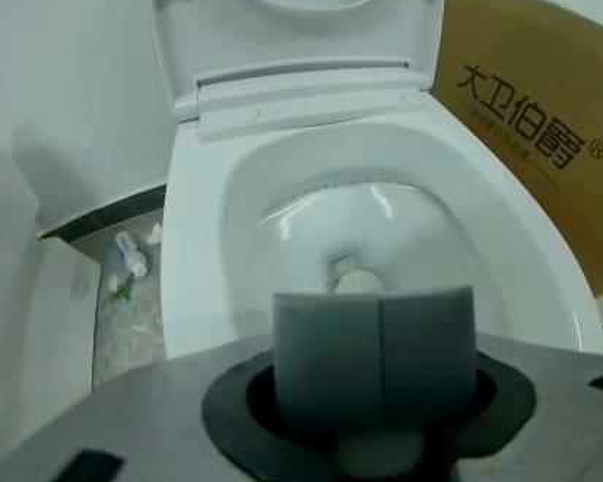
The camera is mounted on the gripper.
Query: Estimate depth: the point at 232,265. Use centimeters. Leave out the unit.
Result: 17.6
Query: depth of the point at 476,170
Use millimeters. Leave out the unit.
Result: 182
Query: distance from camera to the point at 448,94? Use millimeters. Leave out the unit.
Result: 422
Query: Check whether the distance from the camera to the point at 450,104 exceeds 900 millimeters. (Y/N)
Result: N
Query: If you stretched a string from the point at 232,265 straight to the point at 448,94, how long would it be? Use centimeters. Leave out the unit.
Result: 64.7
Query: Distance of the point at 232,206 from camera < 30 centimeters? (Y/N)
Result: Y
